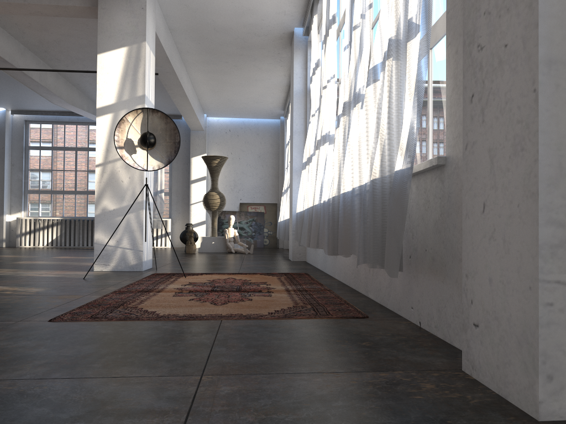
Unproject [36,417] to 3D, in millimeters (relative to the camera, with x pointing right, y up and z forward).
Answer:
(-715, -523, 1312)

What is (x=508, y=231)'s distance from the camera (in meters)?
1.48

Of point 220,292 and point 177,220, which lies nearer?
point 220,292

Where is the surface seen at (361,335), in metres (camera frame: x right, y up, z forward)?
(0.28, -0.55, 2.39)

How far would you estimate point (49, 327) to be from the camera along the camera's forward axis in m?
2.52

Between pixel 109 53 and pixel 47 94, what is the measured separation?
5.67 metres

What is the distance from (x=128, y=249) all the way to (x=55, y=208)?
9905 millimetres

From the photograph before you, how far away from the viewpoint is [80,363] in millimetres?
1847

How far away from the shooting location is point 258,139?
49.8 ft

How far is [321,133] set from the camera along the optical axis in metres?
5.77

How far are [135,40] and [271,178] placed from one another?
9174 millimetres

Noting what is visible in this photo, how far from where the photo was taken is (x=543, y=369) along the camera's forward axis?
132cm

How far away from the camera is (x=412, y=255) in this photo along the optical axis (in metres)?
2.77

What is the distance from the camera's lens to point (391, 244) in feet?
7.81

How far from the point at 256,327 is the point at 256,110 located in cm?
1205

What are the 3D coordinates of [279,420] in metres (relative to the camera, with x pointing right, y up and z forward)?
(-0.06, -0.53, 1.30)

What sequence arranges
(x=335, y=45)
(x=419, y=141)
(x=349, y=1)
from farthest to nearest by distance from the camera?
(x=335, y=45) > (x=349, y=1) > (x=419, y=141)

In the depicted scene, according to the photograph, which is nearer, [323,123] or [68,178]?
[323,123]

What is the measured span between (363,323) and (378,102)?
131 cm

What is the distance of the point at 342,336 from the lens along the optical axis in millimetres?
2360

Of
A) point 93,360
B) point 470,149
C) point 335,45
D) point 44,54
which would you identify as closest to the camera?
point 470,149

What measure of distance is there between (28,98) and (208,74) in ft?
18.3
